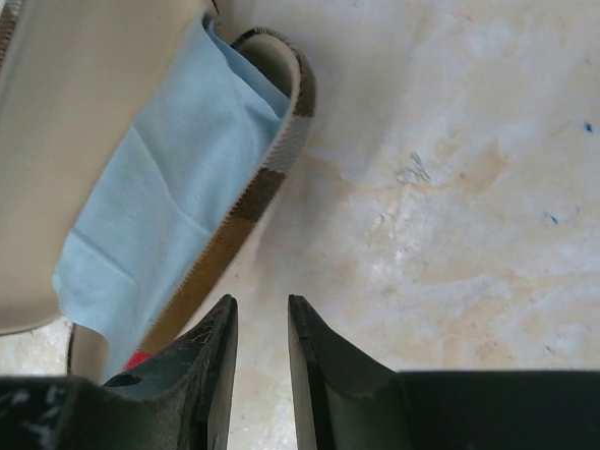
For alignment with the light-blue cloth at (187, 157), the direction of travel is left.
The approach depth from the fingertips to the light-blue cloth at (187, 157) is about 2.3cm.
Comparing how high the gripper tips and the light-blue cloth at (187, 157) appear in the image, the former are lower.
